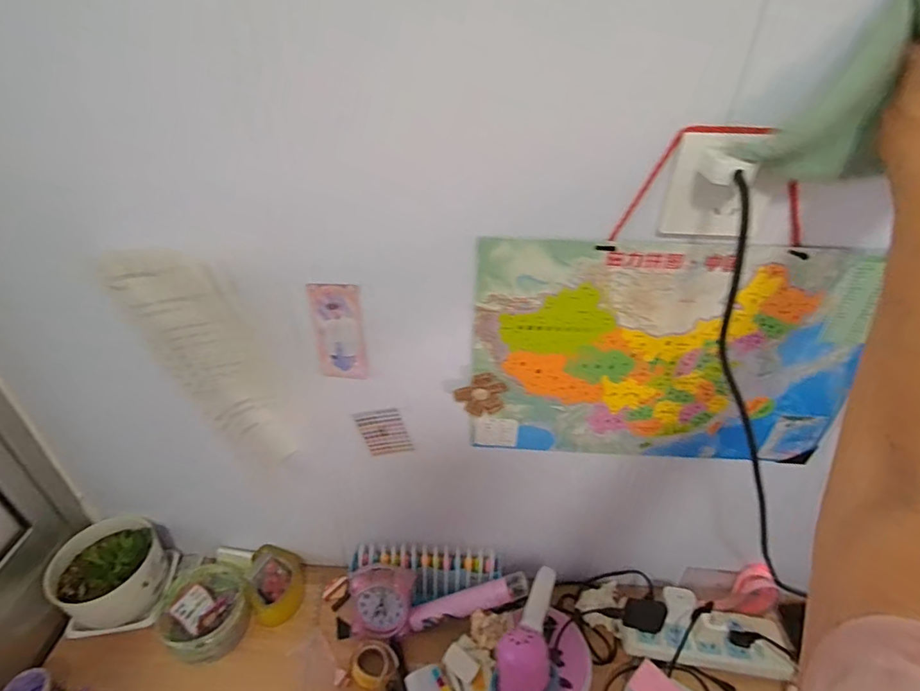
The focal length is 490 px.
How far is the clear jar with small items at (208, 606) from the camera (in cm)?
75.2
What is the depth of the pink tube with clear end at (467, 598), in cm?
73.1
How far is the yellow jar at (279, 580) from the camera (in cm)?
79.0
